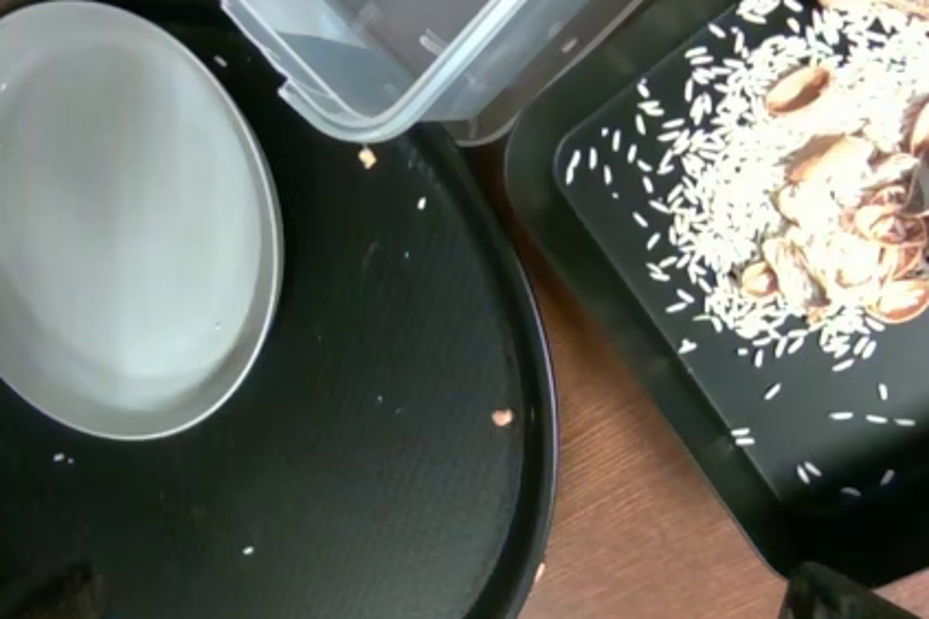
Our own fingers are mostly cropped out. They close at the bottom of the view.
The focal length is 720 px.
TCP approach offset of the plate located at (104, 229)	24.2 cm
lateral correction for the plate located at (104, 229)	left
